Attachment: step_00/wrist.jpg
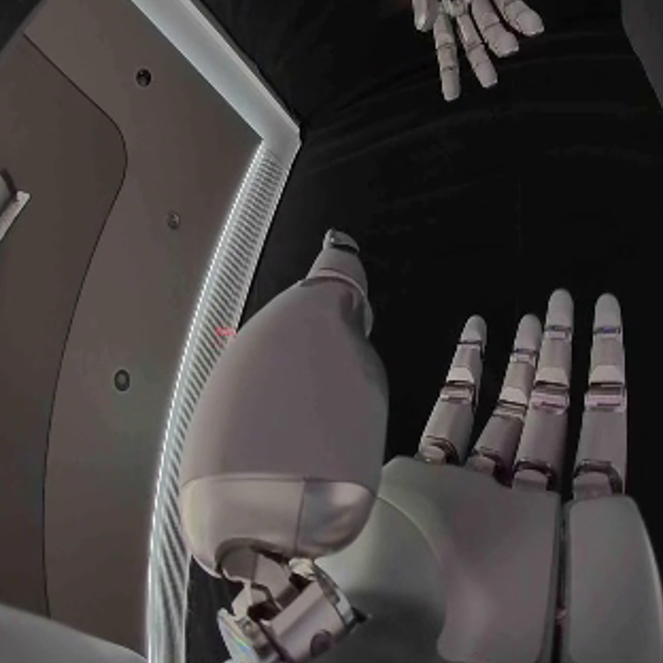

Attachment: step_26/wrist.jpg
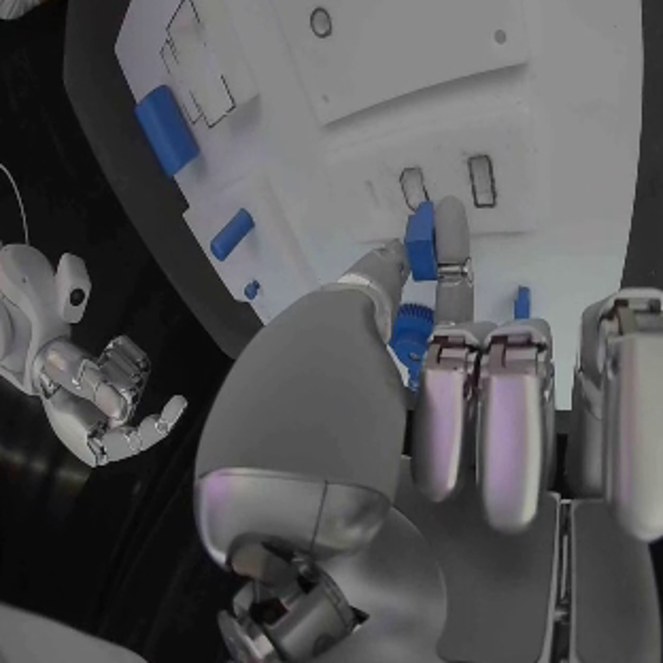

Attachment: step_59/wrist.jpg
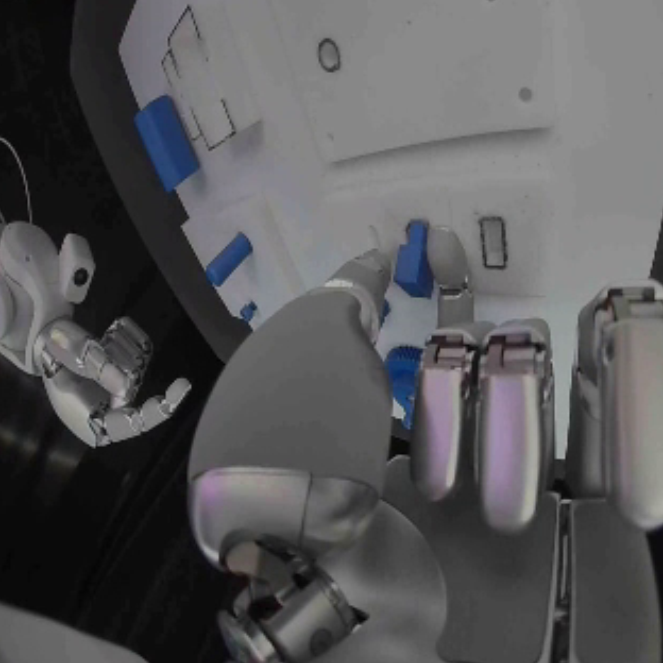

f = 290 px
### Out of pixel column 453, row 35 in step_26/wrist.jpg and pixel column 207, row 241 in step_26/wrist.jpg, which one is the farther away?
pixel column 207, row 241 in step_26/wrist.jpg

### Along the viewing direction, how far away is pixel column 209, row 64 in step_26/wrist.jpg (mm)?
151

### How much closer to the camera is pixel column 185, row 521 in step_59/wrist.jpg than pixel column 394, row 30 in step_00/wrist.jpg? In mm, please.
123

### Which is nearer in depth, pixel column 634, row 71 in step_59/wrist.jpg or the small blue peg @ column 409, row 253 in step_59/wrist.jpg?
pixel column 634, row 71 in step_59/wrist.jpg

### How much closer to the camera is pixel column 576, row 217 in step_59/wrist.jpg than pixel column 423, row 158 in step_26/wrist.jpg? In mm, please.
39

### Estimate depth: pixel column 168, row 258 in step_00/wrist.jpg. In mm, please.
1194

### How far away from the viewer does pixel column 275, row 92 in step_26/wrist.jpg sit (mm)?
149

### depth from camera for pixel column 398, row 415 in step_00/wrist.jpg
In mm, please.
696

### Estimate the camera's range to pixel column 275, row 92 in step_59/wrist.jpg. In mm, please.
135

